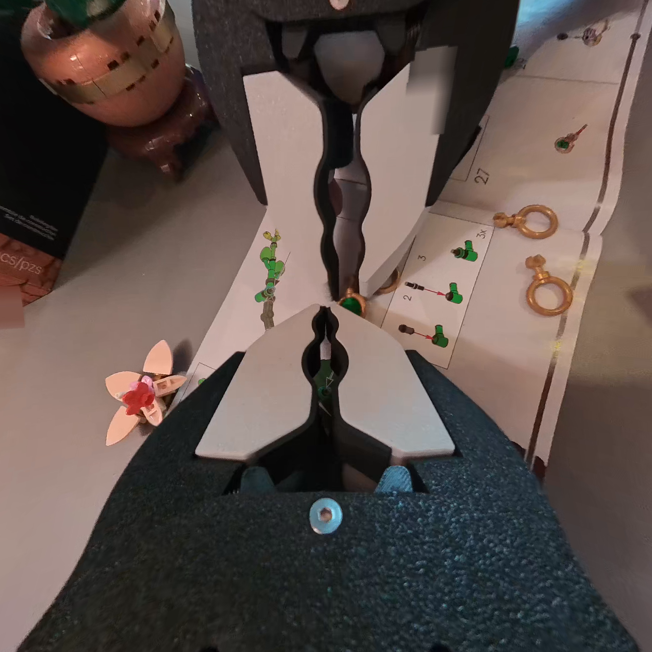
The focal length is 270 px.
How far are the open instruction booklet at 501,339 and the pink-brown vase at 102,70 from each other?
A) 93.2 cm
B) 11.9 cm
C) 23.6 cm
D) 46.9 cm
C) 23.6 cm
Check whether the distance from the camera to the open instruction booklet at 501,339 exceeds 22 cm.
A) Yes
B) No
B) No
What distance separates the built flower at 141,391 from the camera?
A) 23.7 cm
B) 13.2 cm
B) 13.2 cm
